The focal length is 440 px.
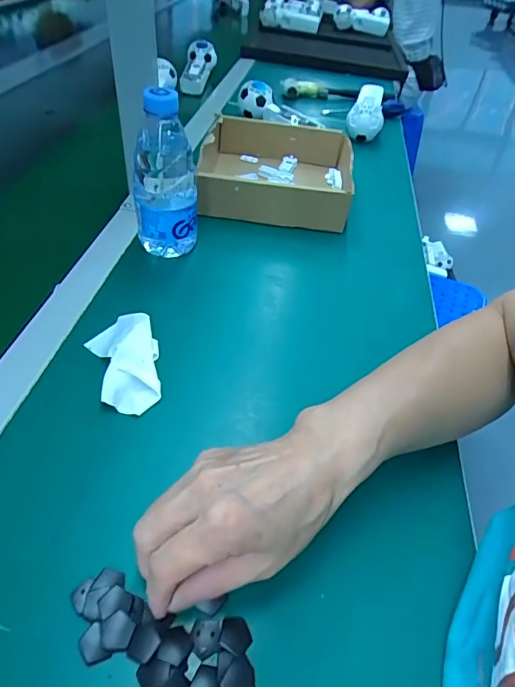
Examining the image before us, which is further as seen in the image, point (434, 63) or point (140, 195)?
point (434, 63)

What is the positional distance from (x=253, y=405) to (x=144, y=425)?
0.089 m

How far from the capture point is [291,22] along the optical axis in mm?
1323

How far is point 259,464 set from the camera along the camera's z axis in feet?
0.814

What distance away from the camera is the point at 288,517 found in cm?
23.2

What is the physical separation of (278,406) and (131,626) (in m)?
0.186

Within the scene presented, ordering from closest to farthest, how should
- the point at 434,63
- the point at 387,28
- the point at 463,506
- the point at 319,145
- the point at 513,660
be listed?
the point at 513,660
the point at 463,506
the point at 319,145
the point at 387,28
the point at 434,63

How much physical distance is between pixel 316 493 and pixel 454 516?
0.125 meters

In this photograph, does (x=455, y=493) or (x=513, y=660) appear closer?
(x=513, y=660)

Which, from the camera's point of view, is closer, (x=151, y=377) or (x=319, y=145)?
(x=151, y=377)

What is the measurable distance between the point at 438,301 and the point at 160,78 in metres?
0.756

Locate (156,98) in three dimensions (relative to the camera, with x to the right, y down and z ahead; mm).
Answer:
(-91, -220, 395)

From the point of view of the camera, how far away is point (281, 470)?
246 mm

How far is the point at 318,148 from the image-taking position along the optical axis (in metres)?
0.684

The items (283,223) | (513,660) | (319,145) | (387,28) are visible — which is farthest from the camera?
(387,28)

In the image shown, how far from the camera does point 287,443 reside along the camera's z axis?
267 mm

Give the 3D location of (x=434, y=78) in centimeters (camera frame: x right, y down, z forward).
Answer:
(86.1, -128.9, 214.1)

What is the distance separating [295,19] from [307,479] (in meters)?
1.503

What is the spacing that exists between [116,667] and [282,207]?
0.469m

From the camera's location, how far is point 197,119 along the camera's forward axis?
1.213 metres

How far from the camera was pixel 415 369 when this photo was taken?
30.4 cm

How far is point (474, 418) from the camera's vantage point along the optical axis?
12.09 inches

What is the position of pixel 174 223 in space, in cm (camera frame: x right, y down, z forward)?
(-8.7, -12.5, 46.1)
